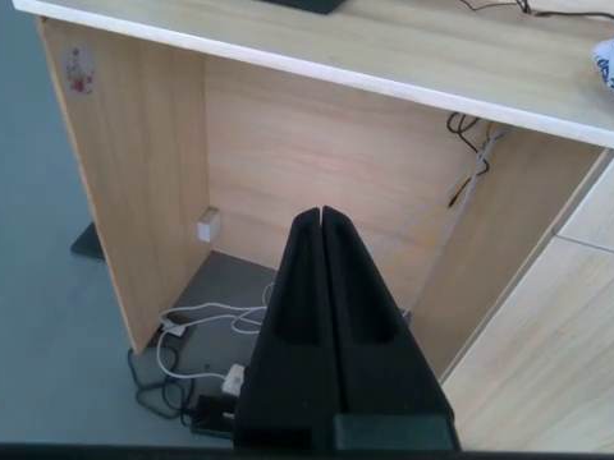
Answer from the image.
1. For this image, determine the depth of the counter @ [395, 51]. Use centimetres.
Looks like 56.2 centimetres.
2. Would you say point [583, 164] or point [606, 331] is farther from the camera?
It would be point [606, 331].
3. Now find how far the counter @ [395, 51] is from point [284, 31]. Use centimetres.
Looks like 15.1 centimetres.
4. what depth is point [45, 380] at
Use centimetres.
Its depth is about 107.4 centimetres.
5. Quick one: point [22, 230] or point [302, 127], which is farther out from the camera?
Probably point [22, 230].
6. Compared with point [284, 31], is point [197, 413] farther from the camera?
yes
